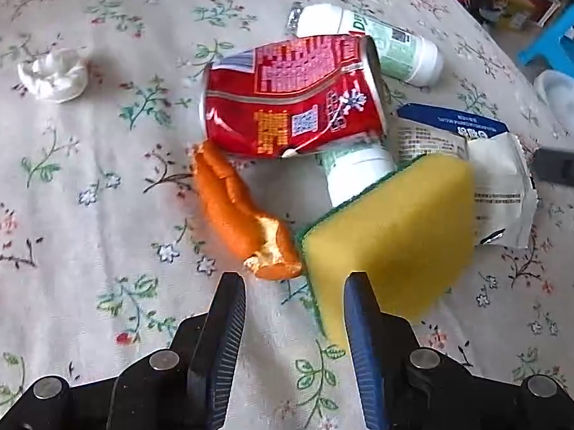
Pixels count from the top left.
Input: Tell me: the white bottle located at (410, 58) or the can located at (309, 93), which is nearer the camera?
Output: The can
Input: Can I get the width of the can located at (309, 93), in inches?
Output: 3.2 in
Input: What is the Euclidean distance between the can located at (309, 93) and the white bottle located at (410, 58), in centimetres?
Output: 12.7 cm
